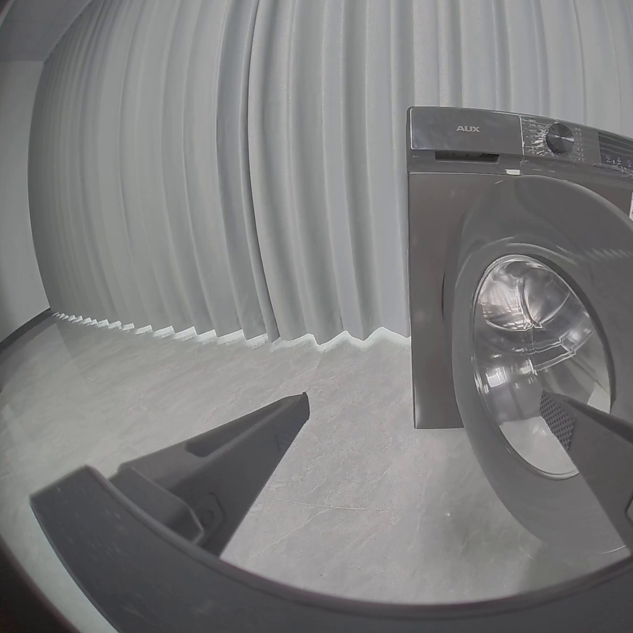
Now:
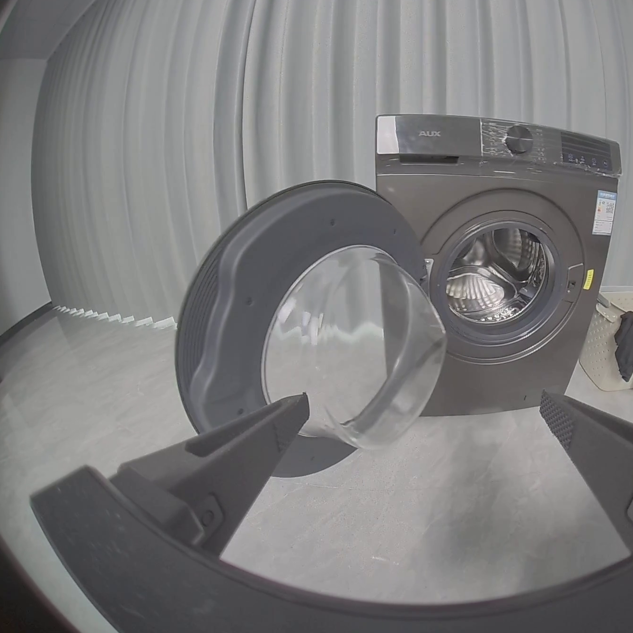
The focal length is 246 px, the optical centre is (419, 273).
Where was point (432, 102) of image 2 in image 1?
[449, 99]
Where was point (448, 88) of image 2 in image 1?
[464, 86]
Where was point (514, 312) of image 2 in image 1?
[544, 319]
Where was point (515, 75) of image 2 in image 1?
[533, 74]
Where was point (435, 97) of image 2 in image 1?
[452, 95]
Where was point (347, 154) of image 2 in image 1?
[359, 153]
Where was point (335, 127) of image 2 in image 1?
[347, 124]
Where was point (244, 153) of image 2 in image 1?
[249, 151]
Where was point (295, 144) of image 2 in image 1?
[305, 141]
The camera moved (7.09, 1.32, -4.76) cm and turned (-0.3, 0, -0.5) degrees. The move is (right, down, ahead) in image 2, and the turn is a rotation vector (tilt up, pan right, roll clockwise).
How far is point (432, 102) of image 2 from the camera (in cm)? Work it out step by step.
In image 1: (449, 99)
Lens distortion: too large to triangulate
Depth by eye: about 85.8 cm
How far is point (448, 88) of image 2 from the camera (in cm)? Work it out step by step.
In image 1: (464, 86)
Lens distortion: too large to triangulate
Depth by eye: about 86.7 cm
